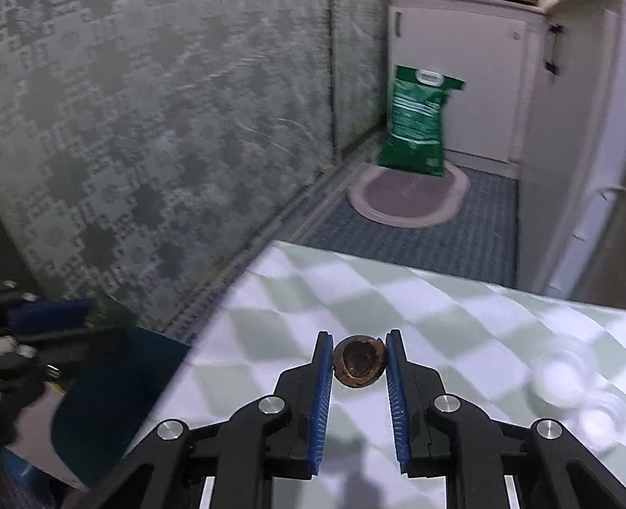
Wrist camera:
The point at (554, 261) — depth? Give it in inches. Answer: 17.8 inches
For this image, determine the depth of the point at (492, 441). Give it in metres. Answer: 0.060 metres
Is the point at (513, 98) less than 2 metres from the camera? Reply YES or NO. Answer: YES
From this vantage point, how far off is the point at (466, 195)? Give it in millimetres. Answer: 1129 millimetres
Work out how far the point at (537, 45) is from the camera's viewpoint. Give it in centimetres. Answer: 83.3 centimetres
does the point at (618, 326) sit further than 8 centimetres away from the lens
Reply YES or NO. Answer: YES
